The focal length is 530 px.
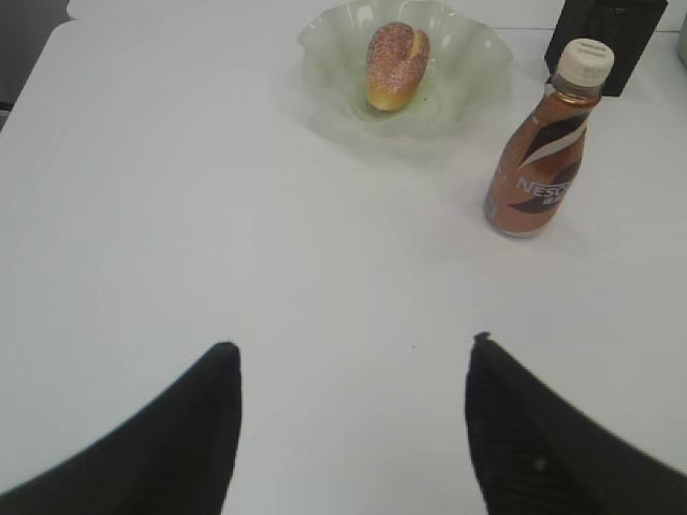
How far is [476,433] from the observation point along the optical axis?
0.111 m

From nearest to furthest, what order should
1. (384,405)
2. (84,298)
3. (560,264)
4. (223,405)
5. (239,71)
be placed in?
(223,405)
(384,405)
(84,298)
(560,264)
(239,71)

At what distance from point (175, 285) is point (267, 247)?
0.252 feet

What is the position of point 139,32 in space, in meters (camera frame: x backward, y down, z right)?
(-0.601, -0.235, -0.231)

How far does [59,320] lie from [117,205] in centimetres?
11.0

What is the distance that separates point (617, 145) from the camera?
535mm

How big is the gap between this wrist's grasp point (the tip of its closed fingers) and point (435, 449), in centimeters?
24.8

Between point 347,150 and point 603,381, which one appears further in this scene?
point 347,150

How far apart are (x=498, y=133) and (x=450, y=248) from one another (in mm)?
163

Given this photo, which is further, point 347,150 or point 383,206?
point 347,150

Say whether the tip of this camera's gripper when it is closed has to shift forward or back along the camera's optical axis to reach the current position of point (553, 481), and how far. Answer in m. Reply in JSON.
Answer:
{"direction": "back", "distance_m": 0.044}

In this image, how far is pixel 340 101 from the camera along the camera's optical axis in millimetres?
527

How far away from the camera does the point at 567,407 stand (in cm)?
9.0

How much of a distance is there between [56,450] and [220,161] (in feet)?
0.867

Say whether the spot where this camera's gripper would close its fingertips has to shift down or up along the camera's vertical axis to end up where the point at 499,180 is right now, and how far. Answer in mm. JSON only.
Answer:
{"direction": "up", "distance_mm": 80}

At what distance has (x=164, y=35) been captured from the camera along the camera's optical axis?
1.971 feet

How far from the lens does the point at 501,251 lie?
0.442 m

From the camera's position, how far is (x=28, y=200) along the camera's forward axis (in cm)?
44.6

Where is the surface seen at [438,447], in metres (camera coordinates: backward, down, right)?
(-0.341, 0.133, 0.061)

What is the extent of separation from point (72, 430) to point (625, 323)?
397 mm

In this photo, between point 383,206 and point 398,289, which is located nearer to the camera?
point 398,289

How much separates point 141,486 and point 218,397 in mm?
34

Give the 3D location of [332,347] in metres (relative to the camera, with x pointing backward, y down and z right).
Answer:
(-0.378, 0.076, -0.008)

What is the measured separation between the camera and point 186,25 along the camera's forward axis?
2.024ft

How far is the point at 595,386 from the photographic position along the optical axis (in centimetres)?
37.4

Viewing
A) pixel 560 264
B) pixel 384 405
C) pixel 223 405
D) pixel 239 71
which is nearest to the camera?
pixel 223 405

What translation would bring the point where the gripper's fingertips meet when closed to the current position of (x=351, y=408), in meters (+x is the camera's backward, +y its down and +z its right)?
(-0.232, 0.080, 0.003)
